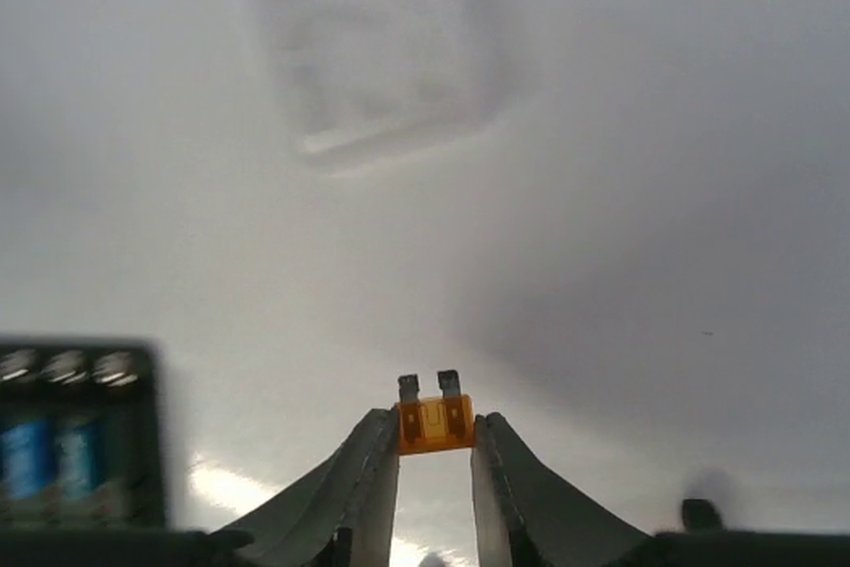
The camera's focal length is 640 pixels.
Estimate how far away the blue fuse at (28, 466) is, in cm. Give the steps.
Physical size ≈ 2.1 cm
Opposite edges: (24, 422), (31, 495)
Apparent size = √((31 − 24)² + (495 − 422)²) = 73 px
Distance = focal length × physical size ÷ apparent size = 640 × 2.1 ÷ 73 = 18.4 cm
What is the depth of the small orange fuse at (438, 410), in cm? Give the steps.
Physical size ≈ 1.6 cm
Opposite edges: (400, 415), (471, 407)
Apparent size = √((471 − 400)² + (415 − 407)²) = 71 px
Distance = focal length × physical size ÷ apparent size = 640 × 1.6 ÷ 71 = 14.4 cm
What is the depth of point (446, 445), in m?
0.144
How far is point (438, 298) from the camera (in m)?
0.184
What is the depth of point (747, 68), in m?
0.166
